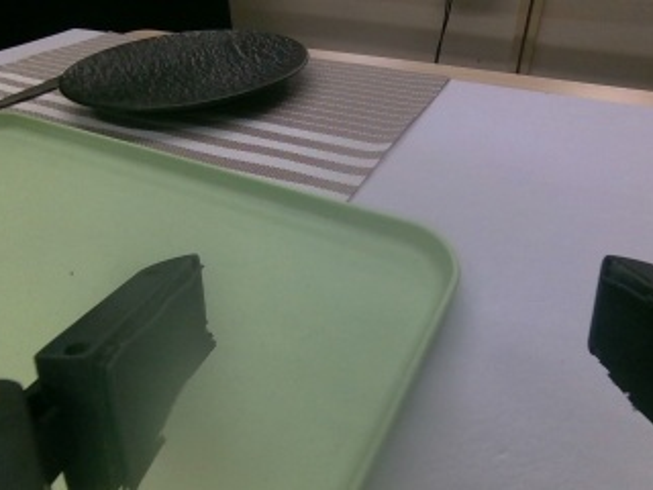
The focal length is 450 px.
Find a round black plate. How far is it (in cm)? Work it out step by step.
Position in the image: (186, 70)
Edge pixels: (60, 88), (306, 53)
Size in pixels = sqrt((306 - 60)**2 + (88 - 53)**2) = 248 px
Physical size ~ 20.0 cm
Depth = focal length * physical size / size in pixels = 450 * 20.0 / 248 = 36.3 cm
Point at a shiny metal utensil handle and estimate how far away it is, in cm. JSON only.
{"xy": [13, 96], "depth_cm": 38.8}
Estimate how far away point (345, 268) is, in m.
0.207
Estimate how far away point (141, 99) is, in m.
0.350
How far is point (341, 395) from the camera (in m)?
0.158
